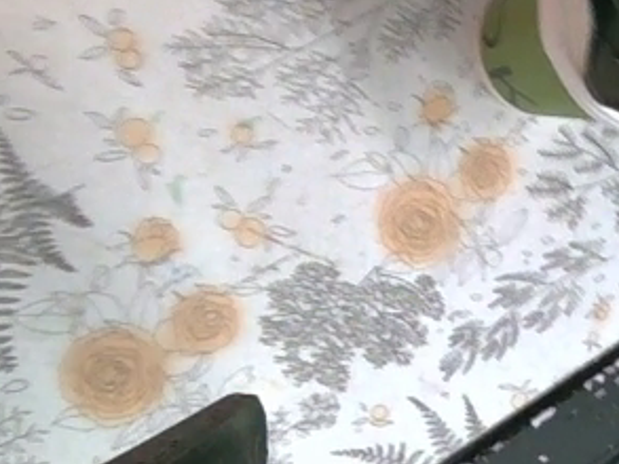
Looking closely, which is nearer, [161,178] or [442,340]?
[161,178]

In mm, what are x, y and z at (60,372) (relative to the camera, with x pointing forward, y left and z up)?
(392, 96, -57)

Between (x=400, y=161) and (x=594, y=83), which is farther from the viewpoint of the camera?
(x=400, y=161)

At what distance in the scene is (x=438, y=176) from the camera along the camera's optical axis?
0.43 m

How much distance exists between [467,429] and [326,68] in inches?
7.21

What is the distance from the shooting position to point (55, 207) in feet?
1.28

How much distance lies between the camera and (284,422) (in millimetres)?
415

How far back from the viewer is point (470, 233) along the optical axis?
43.4cm

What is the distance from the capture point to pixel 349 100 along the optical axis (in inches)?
16.43

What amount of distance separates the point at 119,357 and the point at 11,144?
93 mm

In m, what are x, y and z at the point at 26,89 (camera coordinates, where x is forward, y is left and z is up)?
(0.387, 0.105, 0.054)

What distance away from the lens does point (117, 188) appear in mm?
395

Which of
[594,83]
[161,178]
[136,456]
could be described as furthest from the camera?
[161,178]

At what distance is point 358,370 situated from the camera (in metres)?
0.42

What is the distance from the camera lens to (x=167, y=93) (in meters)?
0.40

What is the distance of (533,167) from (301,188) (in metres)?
0.12

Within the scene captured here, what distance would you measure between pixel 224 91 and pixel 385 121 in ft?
0.23

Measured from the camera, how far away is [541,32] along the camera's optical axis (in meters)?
0.33

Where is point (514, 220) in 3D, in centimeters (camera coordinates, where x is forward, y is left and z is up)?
(44.0, -10.1, 0.6)

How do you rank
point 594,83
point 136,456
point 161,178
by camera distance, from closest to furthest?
point 136,456
point 594,83
point 161,178

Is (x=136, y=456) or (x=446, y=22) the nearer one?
(x=136, y=456)

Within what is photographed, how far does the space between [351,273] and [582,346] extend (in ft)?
0.43

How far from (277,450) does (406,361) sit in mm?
71
